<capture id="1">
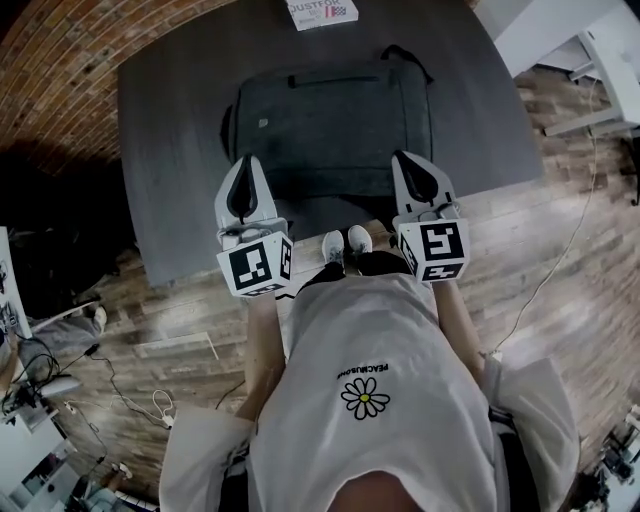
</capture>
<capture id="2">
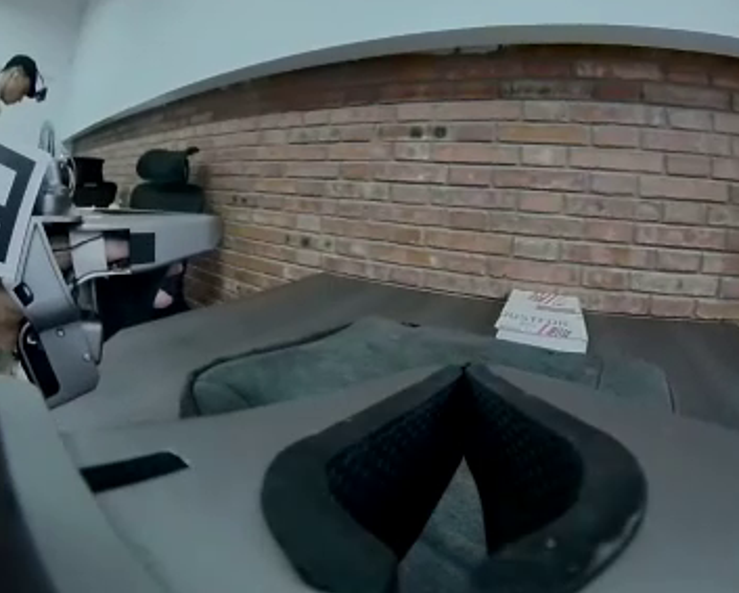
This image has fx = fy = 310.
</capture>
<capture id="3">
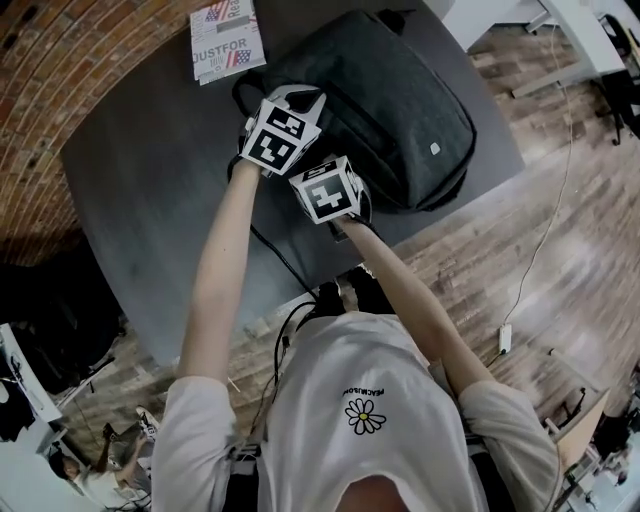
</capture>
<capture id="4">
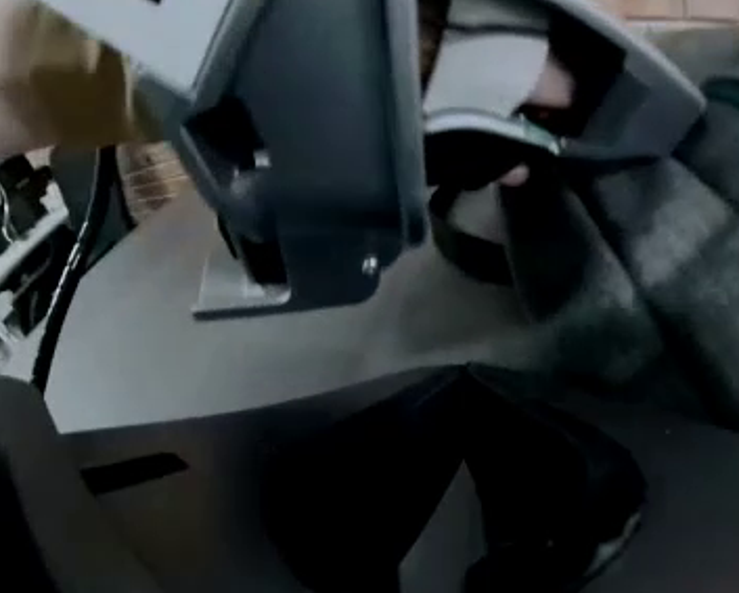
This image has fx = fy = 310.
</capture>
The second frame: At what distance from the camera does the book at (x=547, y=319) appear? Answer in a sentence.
The distance between the lens and the book at (x=547, y=319) is 585 millimeters.
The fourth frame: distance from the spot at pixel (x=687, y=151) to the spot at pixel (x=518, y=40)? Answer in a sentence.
In the real scene, the spot at pixel (x=687, y=151) and the spot at pixel (x=518, y=40) are separated by 88 millimeters, point to point.
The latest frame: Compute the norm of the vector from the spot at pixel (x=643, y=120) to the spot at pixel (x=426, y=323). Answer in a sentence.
Measured point to point, the spot at pixel (x=643, y=120) and the spot at pixel (x=426, y=323) are 169 millimeters apart.
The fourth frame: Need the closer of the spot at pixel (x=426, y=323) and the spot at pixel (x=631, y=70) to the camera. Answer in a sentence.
Weighing the spot at pixel (x=426, y=323) against the spot at pixel (x=631, y=70) for camera distance, the nearer is the spot at pixel (x=631, y=70).
